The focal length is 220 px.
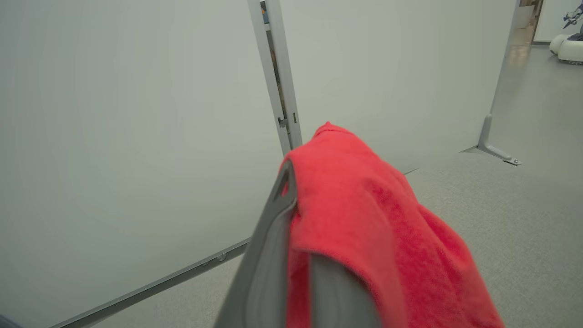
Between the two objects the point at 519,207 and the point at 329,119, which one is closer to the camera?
the point at 519,207

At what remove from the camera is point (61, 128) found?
49.9 cm

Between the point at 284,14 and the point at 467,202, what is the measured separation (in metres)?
0.634

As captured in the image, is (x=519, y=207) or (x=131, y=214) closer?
(x=519, y=207)

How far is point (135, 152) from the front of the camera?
58.8 centimetres

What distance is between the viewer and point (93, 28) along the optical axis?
0.453m

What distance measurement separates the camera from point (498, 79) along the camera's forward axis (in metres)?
0.995

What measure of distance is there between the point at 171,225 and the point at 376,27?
924 mm

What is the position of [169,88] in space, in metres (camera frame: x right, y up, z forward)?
(-0.312, 0.177, 0.561)

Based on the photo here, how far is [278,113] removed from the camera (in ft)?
2.315

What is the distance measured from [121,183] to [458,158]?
942 millimetres

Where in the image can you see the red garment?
[364,219]

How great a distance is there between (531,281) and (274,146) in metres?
0.647

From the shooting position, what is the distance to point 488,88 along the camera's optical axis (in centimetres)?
102.3

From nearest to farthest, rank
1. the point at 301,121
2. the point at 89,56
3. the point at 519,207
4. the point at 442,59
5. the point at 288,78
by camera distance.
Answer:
the point at 519,207 → the point at 89,56 → the point at 288,78 → the point at 301,121 → the point at 442,59

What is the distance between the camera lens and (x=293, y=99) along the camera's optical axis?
70.1cm

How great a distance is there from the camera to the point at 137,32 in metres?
0.487

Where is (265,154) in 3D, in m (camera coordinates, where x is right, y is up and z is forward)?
(-0.087, 0.008, 0.747)
